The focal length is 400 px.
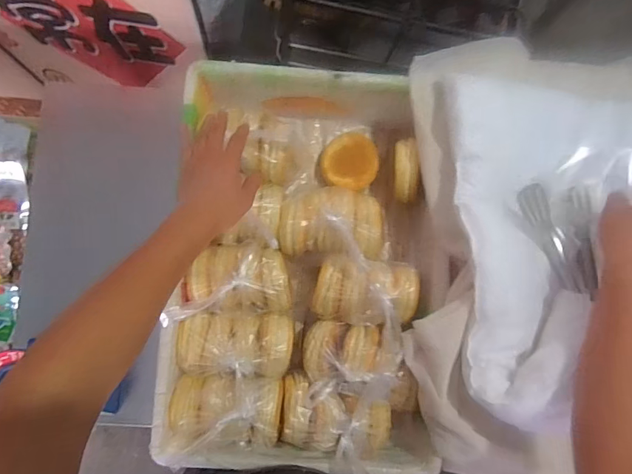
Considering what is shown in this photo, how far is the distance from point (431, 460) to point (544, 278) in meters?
0.299

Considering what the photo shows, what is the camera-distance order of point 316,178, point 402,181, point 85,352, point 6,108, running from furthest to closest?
point 6,108 → point 316,178 → point 402,181 → point 85,352

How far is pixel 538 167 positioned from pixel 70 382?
651 mm

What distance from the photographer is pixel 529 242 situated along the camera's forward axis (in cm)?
56.8

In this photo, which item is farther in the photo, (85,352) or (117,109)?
(117,109)

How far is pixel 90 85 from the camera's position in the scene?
3.594ft

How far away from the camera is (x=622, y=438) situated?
400 millimetres

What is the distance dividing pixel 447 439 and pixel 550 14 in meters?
0.946

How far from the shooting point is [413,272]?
636 mm

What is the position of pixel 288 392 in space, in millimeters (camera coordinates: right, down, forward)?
(-42, 234, 595)

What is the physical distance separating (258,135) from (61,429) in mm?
466

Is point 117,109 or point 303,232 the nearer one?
point 303,232

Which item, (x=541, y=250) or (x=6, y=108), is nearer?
(x=541, y=250)

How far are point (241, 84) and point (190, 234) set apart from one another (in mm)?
280

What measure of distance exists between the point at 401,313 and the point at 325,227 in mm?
174

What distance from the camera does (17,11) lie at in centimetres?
79.3

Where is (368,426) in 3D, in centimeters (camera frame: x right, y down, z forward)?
(7.6, 28.0, 59.1)

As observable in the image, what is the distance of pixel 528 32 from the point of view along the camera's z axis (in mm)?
1048

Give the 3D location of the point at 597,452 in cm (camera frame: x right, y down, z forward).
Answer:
(27.6, 21.3, 40.7)

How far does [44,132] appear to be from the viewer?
1.115m

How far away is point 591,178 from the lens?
62.9 centimetres

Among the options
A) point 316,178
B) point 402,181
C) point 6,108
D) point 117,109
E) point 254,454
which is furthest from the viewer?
point 6,108

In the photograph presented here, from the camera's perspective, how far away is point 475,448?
1.715 ft
